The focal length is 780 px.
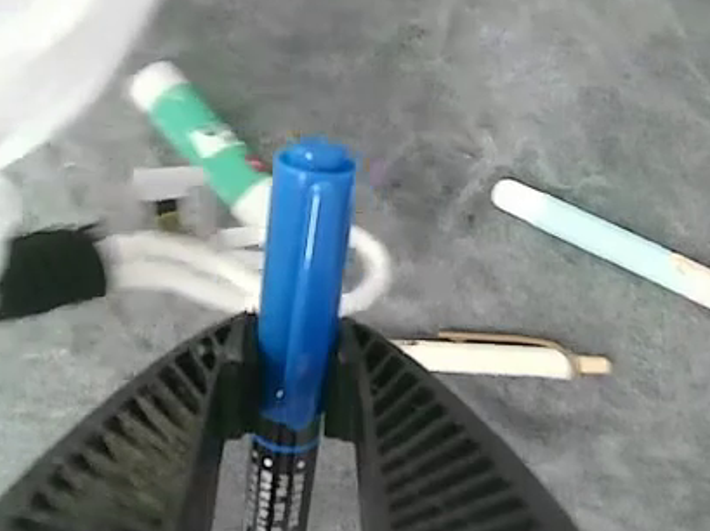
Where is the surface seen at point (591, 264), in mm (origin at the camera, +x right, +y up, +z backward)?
(84, 0, -280)

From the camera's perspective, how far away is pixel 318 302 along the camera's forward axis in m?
0.122

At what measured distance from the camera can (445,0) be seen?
286 mm

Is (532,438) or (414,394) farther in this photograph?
(532,438)

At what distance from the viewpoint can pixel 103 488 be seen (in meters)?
0.093

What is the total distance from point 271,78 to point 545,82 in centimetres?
10.3

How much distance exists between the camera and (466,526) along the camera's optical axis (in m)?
0.090

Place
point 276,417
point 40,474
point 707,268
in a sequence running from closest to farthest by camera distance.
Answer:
point 40,474 < point 276,417 < point 707,268

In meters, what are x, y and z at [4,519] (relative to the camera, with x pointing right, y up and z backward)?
(-0.038, -0.027, -0.086)

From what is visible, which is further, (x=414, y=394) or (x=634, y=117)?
(x=634, y=117)

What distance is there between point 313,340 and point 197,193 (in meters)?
0.190

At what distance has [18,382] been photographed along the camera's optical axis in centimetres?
31.7

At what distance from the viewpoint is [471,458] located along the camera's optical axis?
101 millimetres

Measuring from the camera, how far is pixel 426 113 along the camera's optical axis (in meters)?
0.288

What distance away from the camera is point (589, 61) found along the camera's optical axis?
0.278 m

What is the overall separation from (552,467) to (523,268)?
0.233ft

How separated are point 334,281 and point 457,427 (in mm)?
30

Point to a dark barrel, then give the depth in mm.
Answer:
(297,252), 118 mm
